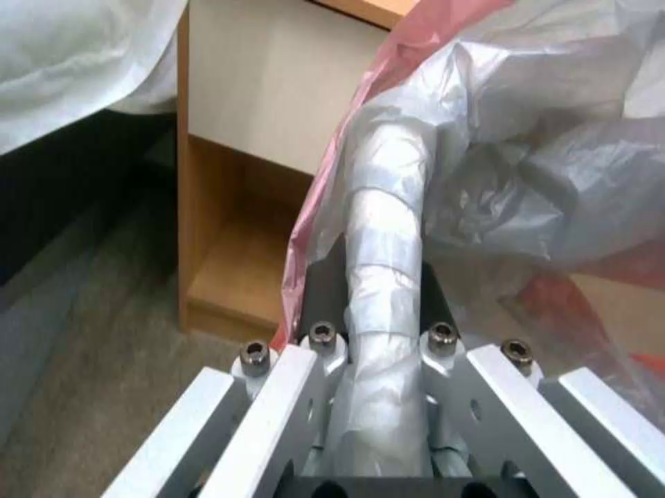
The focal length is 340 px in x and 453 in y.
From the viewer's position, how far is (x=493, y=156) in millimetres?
143

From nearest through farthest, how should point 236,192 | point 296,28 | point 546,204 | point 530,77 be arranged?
point 530,77 → point 546,204 → point 296,28 → point 236,192

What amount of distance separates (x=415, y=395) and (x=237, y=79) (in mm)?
387

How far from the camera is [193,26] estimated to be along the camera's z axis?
385mm

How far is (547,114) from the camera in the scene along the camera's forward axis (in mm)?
130

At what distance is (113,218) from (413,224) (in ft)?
2.544

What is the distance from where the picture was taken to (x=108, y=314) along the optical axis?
22.29 inches

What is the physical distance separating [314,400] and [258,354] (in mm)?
20

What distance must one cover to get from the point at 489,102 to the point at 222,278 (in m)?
0.558

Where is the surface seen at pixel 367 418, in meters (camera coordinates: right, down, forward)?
(0.009, 0.035, 0.091)

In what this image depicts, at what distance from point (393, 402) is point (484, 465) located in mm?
24

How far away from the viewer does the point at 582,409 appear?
75 mm

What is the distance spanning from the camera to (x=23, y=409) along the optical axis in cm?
44.1

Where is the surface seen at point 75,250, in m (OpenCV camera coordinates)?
(-0.422, 0.006, 0.551)

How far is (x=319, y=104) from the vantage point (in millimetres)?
409

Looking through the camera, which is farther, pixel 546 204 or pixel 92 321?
pixel 92 321

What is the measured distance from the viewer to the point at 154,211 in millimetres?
761

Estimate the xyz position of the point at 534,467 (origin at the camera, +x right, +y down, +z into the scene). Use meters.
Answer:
(0.039, 0.032, 0.065)

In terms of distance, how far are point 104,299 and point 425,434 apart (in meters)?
0.647

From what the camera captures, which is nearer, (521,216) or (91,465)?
(521,216)

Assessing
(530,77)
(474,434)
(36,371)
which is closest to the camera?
(474,434)

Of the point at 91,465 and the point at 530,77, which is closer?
the point at 530,77

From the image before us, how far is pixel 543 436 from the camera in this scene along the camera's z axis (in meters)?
0.065
